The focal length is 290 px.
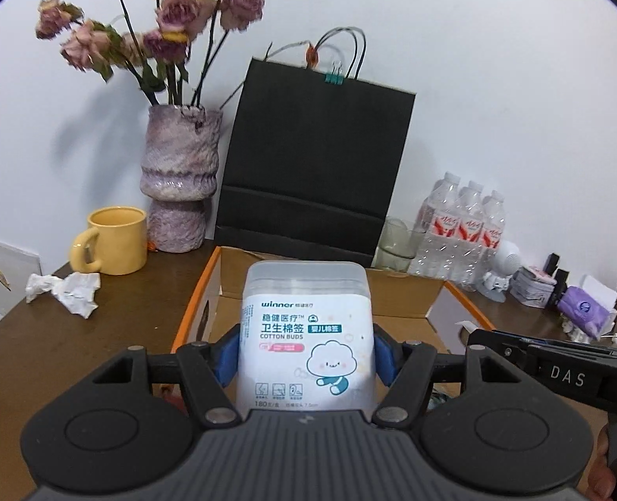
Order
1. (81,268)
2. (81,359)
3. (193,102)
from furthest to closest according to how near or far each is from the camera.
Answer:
(193,102) → (81,268) → (81,359)

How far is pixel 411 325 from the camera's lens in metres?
0.408

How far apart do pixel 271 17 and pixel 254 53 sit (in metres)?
0.082

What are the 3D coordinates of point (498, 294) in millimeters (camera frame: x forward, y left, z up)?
(577, -445, -99)

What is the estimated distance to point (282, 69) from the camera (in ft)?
1.221

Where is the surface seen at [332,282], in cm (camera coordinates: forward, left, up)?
(13.7, -1.1, -1.5)

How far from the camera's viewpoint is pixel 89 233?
1.025 ft

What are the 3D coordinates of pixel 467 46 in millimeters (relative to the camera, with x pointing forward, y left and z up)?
(429, -326, 424)

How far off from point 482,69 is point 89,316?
2.607ft

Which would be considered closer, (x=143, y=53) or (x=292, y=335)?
(x=292, y=335)

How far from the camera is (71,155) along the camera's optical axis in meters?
0.479

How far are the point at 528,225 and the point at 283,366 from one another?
74.1 cm

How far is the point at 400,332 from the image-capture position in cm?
38.8

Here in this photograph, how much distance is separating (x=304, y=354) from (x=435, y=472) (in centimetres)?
8.1

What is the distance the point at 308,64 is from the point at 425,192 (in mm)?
334

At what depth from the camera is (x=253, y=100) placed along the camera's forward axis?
38.3 cm

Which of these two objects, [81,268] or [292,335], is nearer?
[292,335]

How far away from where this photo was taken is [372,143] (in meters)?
0.405

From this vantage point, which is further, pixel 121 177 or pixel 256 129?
pixel 121 177

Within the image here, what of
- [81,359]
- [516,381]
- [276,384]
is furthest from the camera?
[81,359]

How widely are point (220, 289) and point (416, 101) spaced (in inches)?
18.86

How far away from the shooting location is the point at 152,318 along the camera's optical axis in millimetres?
305

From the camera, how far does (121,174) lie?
1.667ft
